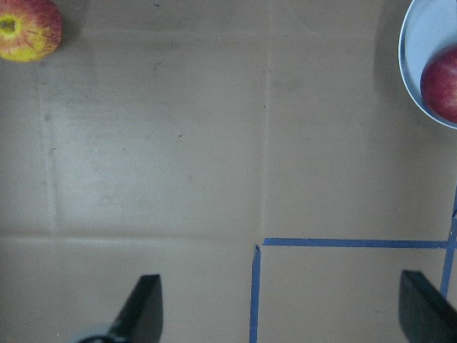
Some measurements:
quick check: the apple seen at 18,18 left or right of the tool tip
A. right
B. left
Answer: B. left
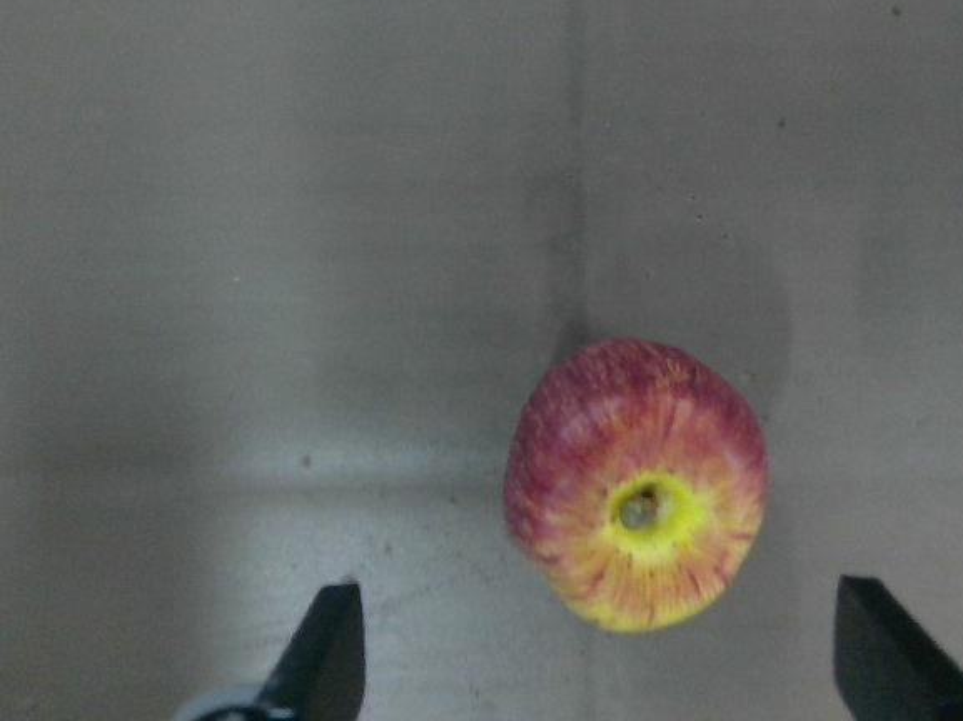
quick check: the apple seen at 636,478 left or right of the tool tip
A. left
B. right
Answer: B. right
